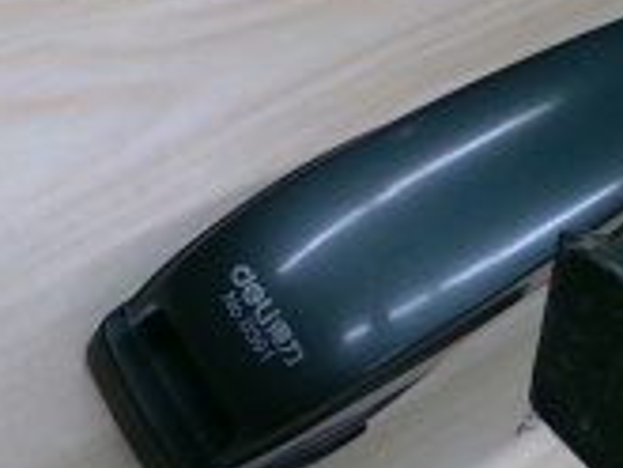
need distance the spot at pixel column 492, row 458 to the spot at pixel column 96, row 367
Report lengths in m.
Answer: 0.100m
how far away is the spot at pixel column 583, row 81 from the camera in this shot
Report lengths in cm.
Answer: 17.0cm
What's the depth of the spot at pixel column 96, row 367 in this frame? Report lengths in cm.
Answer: 17.9cm
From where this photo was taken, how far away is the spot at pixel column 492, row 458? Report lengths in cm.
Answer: 20.9cm
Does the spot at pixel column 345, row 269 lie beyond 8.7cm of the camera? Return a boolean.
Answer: true
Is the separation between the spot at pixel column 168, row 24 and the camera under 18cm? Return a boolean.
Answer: false
